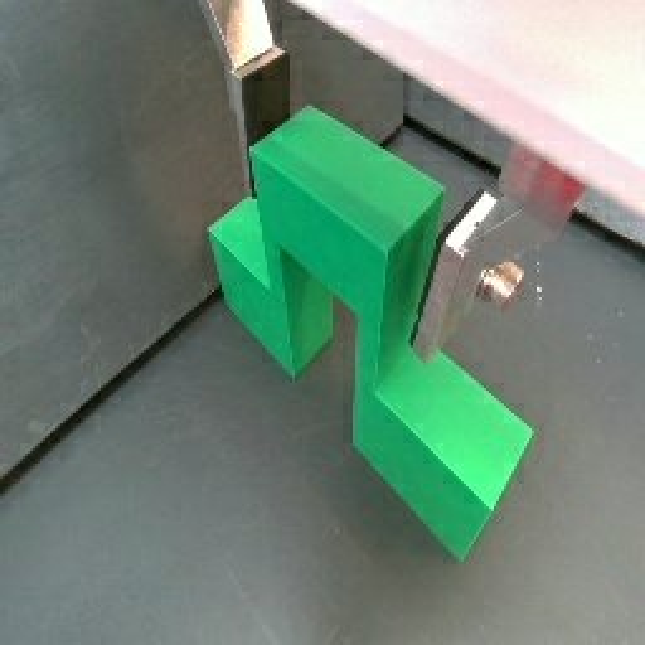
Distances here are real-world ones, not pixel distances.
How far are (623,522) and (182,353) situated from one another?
221 mm

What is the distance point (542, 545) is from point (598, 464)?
4.4 centimetres

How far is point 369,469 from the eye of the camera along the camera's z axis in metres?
0.18

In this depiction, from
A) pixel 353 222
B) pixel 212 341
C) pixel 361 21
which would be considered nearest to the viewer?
pixel 361 21

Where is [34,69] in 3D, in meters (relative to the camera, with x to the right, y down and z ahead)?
(-0.136, -0.093, 0.190)

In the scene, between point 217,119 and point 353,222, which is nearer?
point 353,222

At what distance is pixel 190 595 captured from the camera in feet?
0.53

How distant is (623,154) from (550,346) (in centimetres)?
18.1

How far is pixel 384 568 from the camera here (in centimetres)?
16.4

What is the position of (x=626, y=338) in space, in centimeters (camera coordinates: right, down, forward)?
(17.1, 0.6, 21.4)

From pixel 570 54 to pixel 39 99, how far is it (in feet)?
0.73

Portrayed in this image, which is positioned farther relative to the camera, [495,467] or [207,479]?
[207,479]

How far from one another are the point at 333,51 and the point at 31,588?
0.935ft

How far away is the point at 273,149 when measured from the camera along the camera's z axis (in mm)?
138

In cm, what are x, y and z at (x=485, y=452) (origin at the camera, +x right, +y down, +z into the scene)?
(6.0, 3.4, 13.9)

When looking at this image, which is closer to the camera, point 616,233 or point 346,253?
point 346,253

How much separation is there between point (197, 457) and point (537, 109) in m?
0.18

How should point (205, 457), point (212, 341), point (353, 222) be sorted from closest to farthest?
point (353, 222), point (205, 457), point (212, 341)

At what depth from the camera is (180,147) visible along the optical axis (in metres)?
0.22

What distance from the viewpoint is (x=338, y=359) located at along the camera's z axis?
216 mm

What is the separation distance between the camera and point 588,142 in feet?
0.19

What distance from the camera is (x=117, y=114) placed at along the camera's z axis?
0.681 feet

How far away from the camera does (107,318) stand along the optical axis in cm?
20.4
